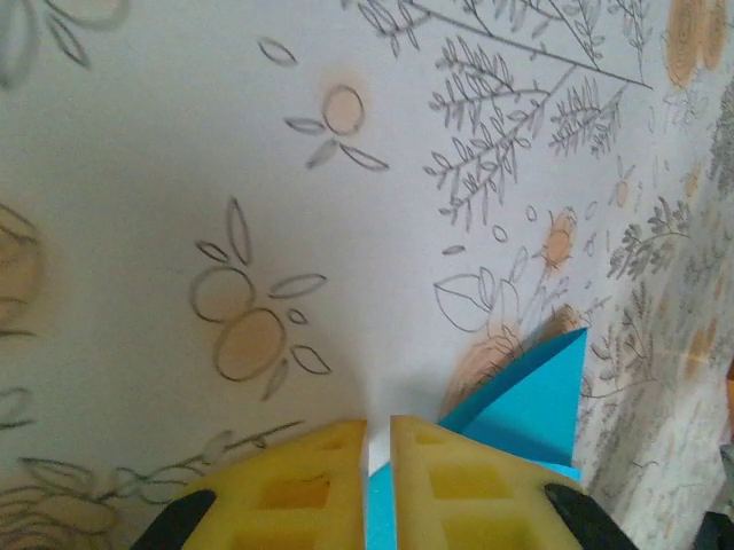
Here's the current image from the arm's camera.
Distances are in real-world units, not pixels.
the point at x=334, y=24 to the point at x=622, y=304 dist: 17.0 centimetres
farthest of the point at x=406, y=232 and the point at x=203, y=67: the point at x=406, y=232
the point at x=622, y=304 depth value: 18.8 centimetres
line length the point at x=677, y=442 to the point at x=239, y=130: 38.1 centimetres
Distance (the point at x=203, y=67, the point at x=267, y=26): 1.2 centimetres
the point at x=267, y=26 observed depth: 6.5 centimetres
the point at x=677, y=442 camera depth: 32.2 centimetres
